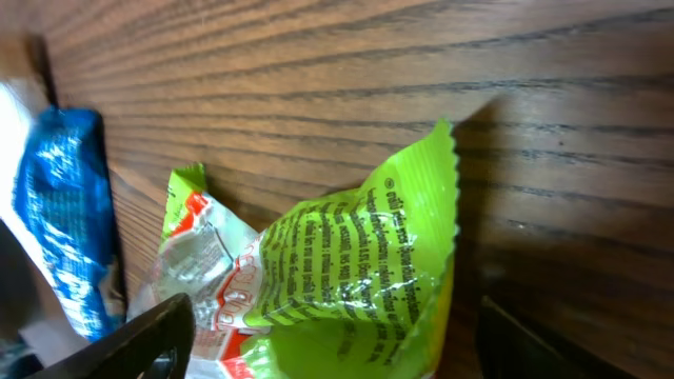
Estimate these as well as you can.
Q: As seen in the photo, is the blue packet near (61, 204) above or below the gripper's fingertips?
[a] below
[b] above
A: [b] above
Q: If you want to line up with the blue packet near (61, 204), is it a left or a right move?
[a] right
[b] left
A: [b] left
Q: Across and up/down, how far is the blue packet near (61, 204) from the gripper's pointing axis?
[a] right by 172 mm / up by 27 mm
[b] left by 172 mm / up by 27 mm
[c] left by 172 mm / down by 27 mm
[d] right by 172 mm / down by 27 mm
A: [c] left by 172 mm / down by 27 mm
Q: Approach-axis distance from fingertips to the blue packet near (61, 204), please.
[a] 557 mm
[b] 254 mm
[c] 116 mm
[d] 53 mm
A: [c] 116 mm
